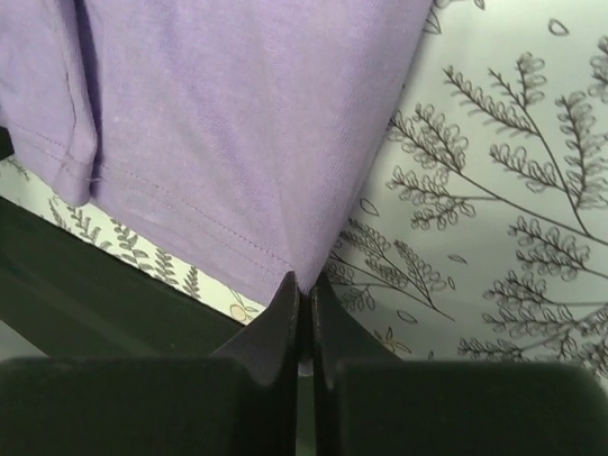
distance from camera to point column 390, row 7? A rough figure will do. 4in
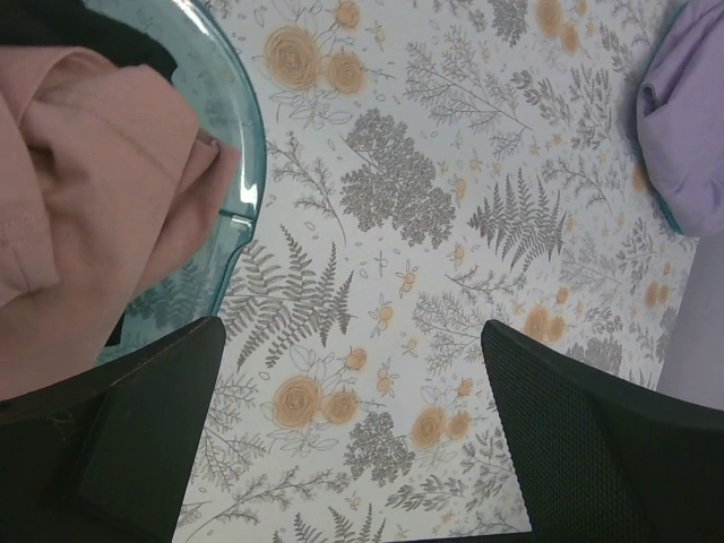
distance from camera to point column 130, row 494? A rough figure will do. 4in
